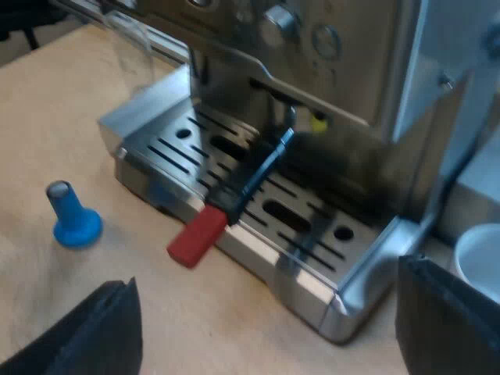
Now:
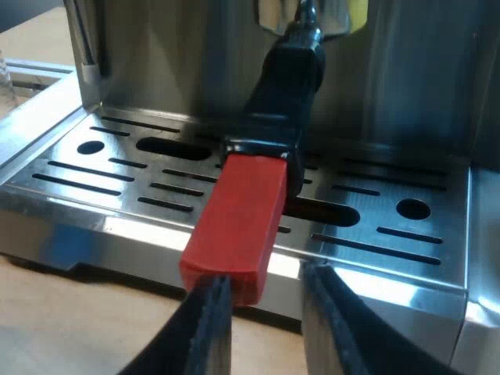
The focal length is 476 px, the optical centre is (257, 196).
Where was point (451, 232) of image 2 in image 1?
[354, 255]
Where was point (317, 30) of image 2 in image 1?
[293, 132]
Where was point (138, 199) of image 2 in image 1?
[197, 179]
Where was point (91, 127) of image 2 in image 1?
[189, 118]
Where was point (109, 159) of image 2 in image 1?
[191, 146]
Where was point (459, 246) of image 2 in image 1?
[353, 264]
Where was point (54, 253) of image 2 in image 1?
[149, 195]
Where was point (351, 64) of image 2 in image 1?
[342, 131]
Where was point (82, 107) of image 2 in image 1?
[189, 97]
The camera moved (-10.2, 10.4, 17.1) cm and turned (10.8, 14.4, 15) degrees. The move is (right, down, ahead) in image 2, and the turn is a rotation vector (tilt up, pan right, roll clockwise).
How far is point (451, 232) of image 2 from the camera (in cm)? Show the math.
Match in image 1: (354, 255)
Lens distortion: small
Without the rotation = (354, 255) rotated by (-10.8, -14.4, -15) degrees = (259, 334)
Parallax in x = 259 - 451 = -192 px
Pixels from centre = 259 - 257 = 2 px
Depth = (focal length × move right - pixels from centre × move ahead) / parallax = (476 × (-10.2) - 2 × 17.1) / (-192) = (-4855.2 - 34.2) / (-192) = -4889.4 / (-192) = 25.5 cm
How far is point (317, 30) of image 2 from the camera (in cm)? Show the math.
Match in image 1: (293, 132)
Lens distortion: small
Without the rotation = (293, 132) rotated by (-10.8, -14.4, -15) degrees = (167, 230)
Parallax in y = 230 - 30 = 200 px
Pixels from centre = 230 - 196 = 34 px
Depth = (focal length × move down - pixels from centre × move ahead) / parallax = (476 × 10.4 - 34 × 17.1) / 200 = (4950.4 - 581.4) / 200 = 4369 / 200 = 21.8 cm
